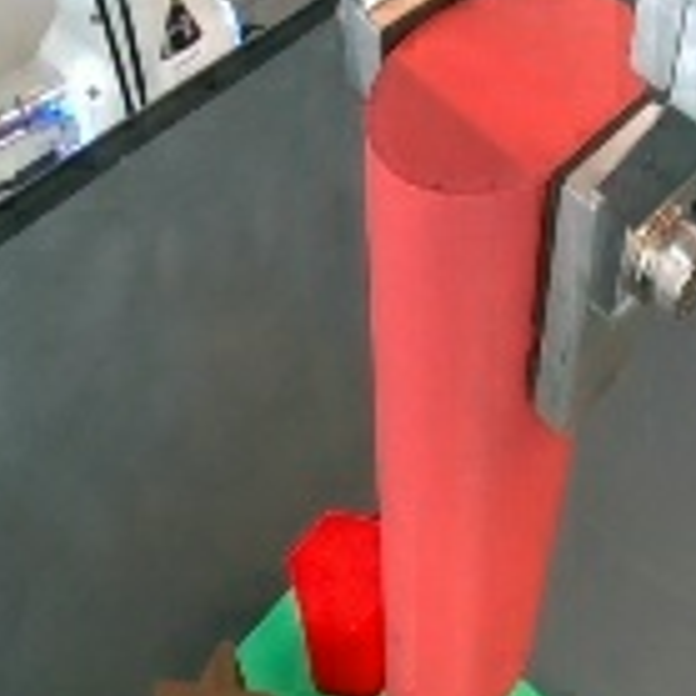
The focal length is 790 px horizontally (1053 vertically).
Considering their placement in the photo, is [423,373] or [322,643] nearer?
[423,373]

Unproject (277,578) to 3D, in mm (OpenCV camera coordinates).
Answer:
(-40, 100, 454)

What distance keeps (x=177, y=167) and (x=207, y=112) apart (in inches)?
1.23

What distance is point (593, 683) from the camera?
412 millimetres

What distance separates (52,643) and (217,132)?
22.6 cm

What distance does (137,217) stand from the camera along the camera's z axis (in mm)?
442

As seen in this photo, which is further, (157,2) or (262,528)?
(157,2)

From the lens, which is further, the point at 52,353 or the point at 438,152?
the point at 52,353

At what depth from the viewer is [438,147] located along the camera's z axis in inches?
5.17

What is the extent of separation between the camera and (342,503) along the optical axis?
18.74 inches

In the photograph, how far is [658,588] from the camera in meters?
0.440

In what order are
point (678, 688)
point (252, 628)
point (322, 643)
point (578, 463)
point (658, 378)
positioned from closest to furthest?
point (322, 643)
point (678, 688)
point (252, 628)
point (578, 463)
point (658, 378)

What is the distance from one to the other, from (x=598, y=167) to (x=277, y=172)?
37.1 centimetres

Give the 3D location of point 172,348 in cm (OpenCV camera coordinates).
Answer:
(-9.4, 0.1, 44.3)

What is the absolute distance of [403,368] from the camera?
0.496 feet

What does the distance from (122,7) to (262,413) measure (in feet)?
0.839

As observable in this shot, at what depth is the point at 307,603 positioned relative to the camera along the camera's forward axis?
34.8 cm

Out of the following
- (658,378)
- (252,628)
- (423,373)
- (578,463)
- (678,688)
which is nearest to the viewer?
(423,373)

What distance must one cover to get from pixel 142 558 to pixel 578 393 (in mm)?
332

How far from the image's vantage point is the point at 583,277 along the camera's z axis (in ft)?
0.410

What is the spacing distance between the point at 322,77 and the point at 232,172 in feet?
0.251

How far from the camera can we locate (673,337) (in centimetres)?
55.0

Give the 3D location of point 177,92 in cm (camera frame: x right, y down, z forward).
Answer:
(-9.6, -10.9, 47.9)
